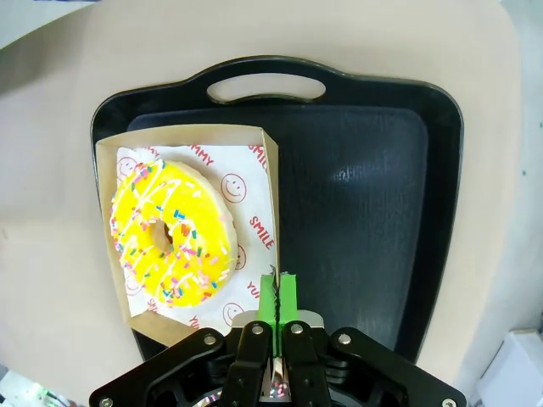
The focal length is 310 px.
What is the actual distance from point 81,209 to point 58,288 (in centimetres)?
13.3

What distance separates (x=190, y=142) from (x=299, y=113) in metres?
0.094

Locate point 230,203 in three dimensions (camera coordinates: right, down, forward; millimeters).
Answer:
(-22, -5, 162)

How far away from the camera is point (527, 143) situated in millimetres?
957

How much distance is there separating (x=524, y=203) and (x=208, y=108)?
1.425 metres

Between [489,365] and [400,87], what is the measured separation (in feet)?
6.436

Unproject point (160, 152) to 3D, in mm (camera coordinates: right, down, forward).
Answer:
(-66, -35, 171)

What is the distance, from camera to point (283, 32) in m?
0.206

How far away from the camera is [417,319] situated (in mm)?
250

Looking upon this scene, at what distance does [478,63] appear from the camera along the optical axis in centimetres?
19.2

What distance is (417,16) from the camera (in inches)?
7.42

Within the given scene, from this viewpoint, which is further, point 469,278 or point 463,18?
point 469,278

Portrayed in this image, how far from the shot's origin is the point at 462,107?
0.678 feet

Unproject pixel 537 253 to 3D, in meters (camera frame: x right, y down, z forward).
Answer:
(1.303, 0.203, 1.100)

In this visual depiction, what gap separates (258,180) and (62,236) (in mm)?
266

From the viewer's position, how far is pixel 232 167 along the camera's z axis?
0.159 m

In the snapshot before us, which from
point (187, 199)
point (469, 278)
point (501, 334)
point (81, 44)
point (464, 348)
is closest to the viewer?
point (187, 199)

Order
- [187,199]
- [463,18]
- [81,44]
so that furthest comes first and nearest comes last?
1. [81,44]
2. [463,18]
3. [187,199]

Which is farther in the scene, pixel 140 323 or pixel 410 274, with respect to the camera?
pixel 410 274

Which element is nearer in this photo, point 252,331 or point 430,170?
point 252,331

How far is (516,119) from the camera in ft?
0.659

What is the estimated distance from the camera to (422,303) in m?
0.242

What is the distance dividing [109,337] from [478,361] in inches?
73.85
